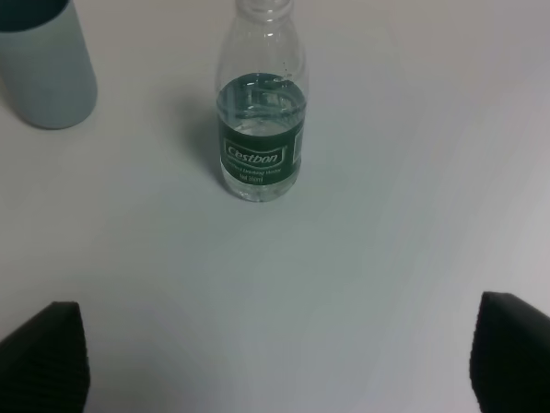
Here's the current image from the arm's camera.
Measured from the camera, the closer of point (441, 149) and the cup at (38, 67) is the cup at (38, 67).
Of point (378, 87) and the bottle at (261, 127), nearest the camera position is the bottle at (261, 127).
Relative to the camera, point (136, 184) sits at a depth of 42.9cm.
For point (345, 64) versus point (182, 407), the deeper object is point (345, 64).
